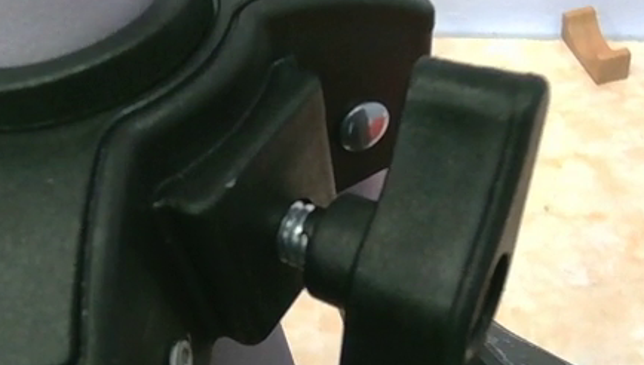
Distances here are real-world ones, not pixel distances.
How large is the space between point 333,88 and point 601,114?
1.508 ft

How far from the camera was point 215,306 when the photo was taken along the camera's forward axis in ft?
0.264

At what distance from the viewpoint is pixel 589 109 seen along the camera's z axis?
0.512 metres

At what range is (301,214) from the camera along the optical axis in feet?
0.281

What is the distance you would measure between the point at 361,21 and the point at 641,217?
392mm

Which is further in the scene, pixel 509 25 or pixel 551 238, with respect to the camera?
pixel 509 25

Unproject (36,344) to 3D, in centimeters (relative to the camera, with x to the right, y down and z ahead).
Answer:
(-2.7, 1.6, 6.0)

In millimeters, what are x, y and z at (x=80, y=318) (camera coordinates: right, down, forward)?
(-24, 13, 61)

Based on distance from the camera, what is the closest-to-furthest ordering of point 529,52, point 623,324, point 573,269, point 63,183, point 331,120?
point 63,183, point 331,120, point 623,324, point 573,269, point 529,52

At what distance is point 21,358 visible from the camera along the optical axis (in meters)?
0.059

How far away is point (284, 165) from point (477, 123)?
0.025 metres

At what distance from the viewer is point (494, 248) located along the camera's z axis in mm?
74

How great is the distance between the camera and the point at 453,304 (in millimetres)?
73

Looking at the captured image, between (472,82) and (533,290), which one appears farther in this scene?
(533,290)

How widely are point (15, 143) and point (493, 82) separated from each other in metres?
0.056

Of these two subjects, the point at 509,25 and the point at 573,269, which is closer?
the point at 573,269

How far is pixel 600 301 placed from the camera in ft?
1.283

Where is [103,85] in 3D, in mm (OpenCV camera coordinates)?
(-25, -11, 73)

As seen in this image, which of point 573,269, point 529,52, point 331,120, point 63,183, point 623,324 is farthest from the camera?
point 529,52

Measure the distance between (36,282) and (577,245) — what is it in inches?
16.18

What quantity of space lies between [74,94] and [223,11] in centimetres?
2.4

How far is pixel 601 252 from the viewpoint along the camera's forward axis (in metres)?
0.415

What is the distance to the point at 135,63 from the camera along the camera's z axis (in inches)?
2.90
